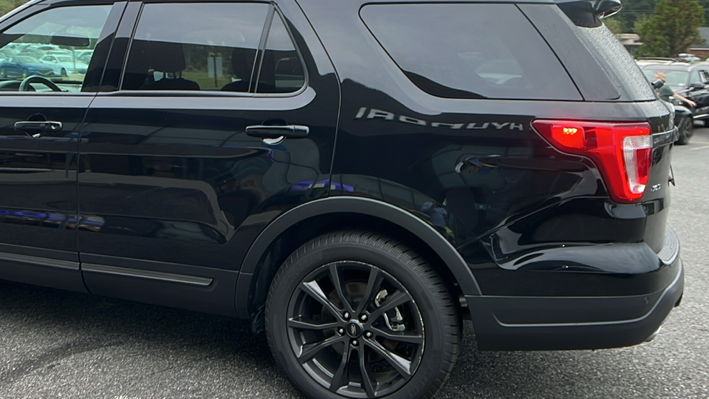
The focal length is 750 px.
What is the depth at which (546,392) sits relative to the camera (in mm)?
3564

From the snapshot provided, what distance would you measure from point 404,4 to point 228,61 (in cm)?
81

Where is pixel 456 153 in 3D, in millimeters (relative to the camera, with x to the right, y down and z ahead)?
(382, -172, 2899)

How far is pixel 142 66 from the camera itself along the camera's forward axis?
3481mm

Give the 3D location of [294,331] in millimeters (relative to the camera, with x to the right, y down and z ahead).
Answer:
(-261, 573, 3247)

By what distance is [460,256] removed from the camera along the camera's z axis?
2937 mm

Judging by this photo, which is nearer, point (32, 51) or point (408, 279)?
point (408, 279)

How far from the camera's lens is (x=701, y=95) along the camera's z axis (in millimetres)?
20117

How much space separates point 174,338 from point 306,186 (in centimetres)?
142

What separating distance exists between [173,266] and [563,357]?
2.08 metres

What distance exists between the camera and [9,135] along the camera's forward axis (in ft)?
11.9

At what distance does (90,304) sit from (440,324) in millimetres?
2450

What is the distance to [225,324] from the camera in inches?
168

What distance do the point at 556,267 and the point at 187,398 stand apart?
1.67m

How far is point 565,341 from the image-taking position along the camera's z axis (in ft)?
9.74

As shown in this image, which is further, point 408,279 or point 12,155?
point 12,155

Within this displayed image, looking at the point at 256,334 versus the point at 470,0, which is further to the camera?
the point at 256,334

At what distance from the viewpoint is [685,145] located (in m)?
17.1

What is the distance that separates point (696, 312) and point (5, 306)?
4253mm

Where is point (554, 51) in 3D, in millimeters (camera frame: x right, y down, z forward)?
(743, -554, 2912)

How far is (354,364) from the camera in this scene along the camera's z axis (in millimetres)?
3196
